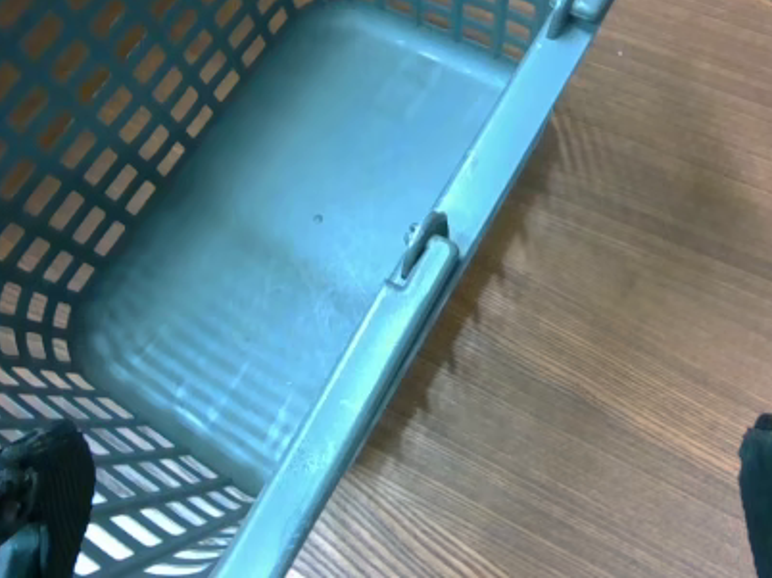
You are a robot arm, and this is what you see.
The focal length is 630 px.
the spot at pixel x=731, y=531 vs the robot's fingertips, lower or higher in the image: lower
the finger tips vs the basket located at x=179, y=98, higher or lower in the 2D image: lower
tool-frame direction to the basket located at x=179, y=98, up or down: down
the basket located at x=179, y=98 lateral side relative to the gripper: left
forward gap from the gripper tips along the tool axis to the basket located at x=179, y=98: 37.5 centimetres
